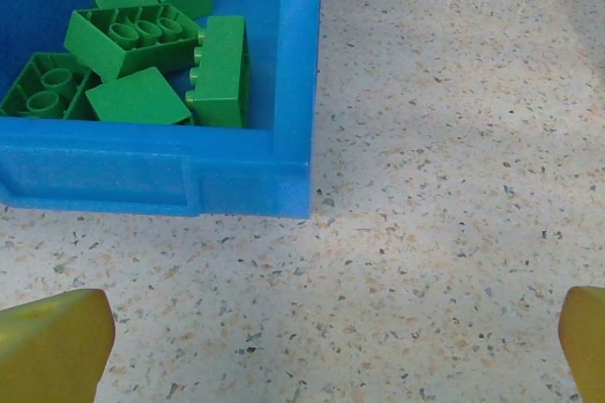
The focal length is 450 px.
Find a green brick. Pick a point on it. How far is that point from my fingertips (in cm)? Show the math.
Where the fingertips would meet: at (335, 312), depth ≈ 9.3 cm
Green brick: at (140, 98), depth ≈ 19.0 cm
Ahead = object depth - fingertip depth = 19.0 - 9.3 = 9.7 cm
Right of the fingertips ≈ -8.1 cm
Down from the fingertips ≈ -5.4 cm
Total distance = √(ahead² + right² + down²) = √(9.7² + (-8.1)² + (-5.4)²) = 13.7 cm
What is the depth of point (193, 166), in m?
0.147
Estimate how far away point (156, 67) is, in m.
0.216
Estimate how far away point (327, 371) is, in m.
0.155
